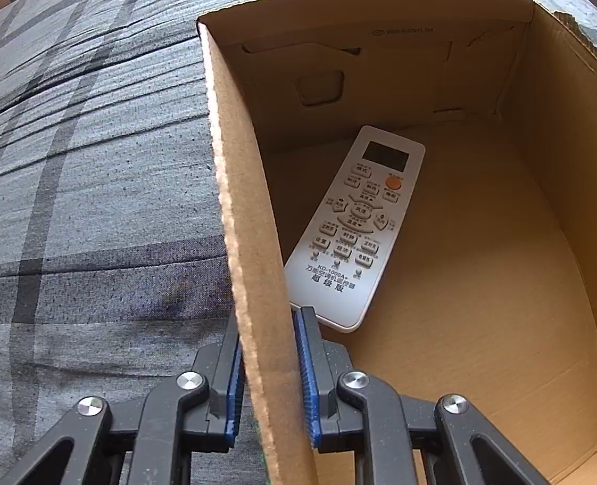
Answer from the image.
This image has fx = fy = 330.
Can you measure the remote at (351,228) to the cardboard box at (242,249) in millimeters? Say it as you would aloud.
One hundred four millimetres
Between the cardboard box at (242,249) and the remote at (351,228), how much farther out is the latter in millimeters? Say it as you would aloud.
Ninety-five millimetres
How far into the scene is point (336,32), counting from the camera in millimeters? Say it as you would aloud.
One hundred forty-seven millimetres
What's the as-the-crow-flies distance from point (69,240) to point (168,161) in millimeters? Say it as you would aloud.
Ninety-nine millimetres
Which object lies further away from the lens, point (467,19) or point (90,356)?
Point (90,356)
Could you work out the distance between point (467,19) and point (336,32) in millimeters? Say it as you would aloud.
Eighty-six millimetres
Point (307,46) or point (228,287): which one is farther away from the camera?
Point (228,287)
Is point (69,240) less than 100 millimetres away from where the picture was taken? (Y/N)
N
